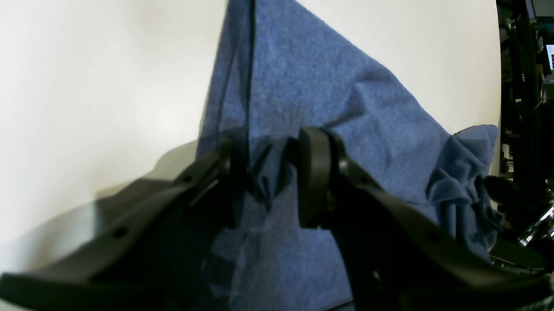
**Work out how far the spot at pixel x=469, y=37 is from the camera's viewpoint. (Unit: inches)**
Close to 12.0 in.

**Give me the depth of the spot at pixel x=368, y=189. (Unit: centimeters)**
Its depth is about 7.9 cm.

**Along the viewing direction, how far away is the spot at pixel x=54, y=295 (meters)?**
Around 0.041 m.

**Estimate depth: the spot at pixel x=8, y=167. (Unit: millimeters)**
The depth is 81 mm.

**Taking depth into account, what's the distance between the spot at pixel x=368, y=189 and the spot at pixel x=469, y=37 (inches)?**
~14.0 in

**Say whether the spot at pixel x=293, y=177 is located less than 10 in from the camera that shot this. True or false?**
true

